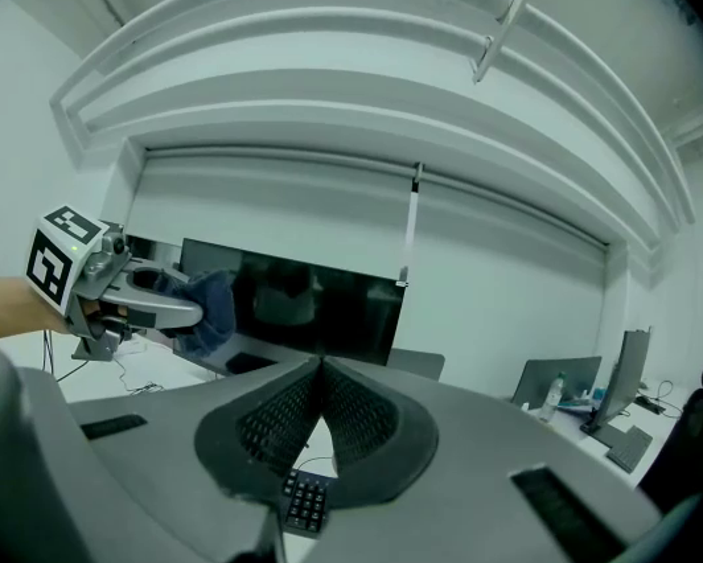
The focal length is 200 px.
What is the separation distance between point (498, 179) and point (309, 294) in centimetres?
104.2

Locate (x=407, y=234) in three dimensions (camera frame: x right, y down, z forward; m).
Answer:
(0.265, -0.215, 0.909)

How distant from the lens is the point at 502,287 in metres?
0.95

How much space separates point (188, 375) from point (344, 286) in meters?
0.64

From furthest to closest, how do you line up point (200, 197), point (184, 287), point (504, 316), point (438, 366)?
point (504, 316)
point (200, 197)
point (438, 366)
point (184, 287)

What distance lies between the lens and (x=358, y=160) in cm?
85.0

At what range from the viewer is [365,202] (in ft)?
2.93

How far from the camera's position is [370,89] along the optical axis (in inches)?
25.18

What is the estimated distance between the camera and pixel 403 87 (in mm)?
613

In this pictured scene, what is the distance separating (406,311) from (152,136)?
1.73 metres

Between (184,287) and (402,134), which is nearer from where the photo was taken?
(184,287)

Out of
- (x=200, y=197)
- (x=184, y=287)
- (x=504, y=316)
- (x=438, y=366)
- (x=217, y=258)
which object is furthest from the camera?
(x=504, y=316)

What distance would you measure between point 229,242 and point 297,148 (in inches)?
23.00

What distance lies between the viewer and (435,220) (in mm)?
916

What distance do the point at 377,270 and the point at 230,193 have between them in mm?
836

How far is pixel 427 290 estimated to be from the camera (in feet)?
3.02

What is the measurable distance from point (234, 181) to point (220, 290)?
0.96 meters

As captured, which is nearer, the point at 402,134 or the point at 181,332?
the point at 181,332

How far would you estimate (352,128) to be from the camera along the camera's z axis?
68.4 cm

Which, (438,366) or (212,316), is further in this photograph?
(438,366)

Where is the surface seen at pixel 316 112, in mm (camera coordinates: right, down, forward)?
(-127, -703, 658)

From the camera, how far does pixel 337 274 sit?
0.47 m

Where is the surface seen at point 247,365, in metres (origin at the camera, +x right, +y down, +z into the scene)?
(-0.270, 0.231, 0.474)
